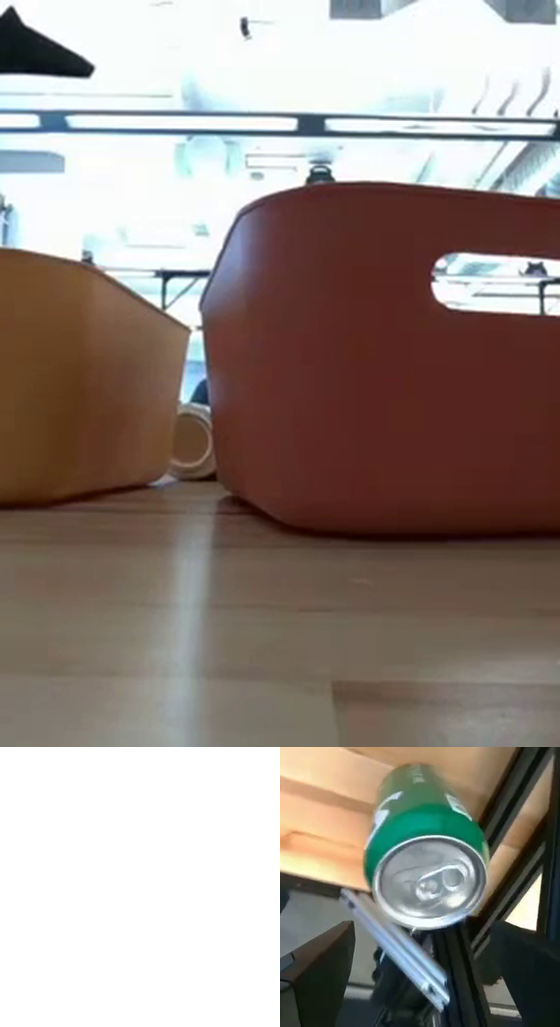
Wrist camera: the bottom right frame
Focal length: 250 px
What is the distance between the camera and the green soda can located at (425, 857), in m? Looks like 0.111 m.
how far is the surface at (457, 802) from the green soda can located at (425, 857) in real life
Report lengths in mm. The distance is about 37 mm.
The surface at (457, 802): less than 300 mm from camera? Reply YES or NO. YES
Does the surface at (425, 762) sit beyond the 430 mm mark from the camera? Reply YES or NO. NO
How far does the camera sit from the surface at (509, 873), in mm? Maybe 267 mm.
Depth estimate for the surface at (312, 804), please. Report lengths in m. Around 0.209 m.
